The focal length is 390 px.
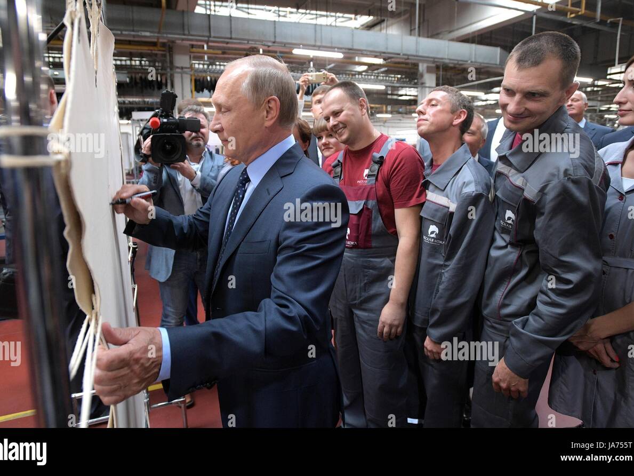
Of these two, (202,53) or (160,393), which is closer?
(160,393)

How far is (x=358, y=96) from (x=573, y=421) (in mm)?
2129

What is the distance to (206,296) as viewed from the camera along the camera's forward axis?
3.75ft

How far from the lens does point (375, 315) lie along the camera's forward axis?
1.89 meters

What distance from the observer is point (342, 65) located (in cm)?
1069

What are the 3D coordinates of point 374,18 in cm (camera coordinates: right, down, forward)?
(144, -554, 983)

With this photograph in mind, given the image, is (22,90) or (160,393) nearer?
(22,90)

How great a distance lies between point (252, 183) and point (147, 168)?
126 cm

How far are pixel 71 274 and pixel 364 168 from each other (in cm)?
163

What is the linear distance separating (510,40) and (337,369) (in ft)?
40.7

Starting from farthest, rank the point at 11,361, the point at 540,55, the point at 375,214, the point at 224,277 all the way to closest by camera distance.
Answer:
1. the point at 11,361
2. the point at 375,214
3. the point at 540,55
4. the point at 224,277

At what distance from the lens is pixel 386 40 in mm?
7501

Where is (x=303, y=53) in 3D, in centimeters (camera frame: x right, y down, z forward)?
(-24, -323, 679)

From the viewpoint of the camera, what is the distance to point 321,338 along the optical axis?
1.15 m

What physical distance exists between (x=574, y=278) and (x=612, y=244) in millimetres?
275

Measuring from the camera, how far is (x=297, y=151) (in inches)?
46.3

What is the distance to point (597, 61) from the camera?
9.70 m

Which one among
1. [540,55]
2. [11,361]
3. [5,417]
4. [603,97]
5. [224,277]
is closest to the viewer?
[224,277]

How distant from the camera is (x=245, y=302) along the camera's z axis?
1.06 metres

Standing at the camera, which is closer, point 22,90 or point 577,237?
point 22,90

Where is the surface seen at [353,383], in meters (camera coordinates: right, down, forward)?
(0.20, 0.78, 2.09)

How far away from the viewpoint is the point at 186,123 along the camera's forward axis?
1.68 m

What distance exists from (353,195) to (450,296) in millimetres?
681
